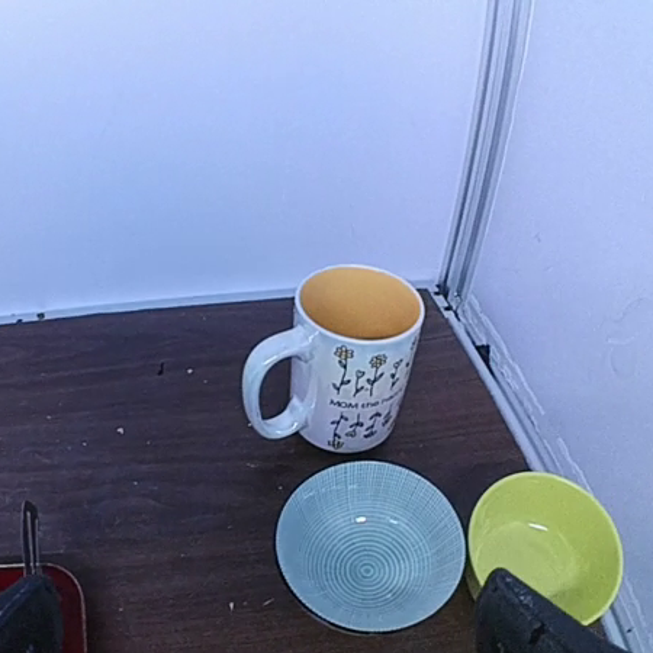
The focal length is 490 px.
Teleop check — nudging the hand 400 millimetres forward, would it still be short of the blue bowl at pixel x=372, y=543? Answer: No
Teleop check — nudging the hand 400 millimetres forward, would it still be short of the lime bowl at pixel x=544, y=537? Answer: No
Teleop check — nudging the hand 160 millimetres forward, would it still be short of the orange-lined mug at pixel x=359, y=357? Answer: Yes
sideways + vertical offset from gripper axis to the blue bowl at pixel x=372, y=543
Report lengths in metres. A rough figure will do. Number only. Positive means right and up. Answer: [+0.07, -0.15]
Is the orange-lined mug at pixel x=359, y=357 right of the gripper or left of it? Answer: right
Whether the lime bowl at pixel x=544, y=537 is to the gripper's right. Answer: Yes
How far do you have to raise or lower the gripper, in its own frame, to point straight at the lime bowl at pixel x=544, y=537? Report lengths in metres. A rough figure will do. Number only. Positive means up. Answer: -0.16
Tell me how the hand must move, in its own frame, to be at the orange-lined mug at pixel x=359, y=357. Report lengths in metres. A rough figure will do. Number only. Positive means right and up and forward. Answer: [+0.06, -0.04, +0.21]
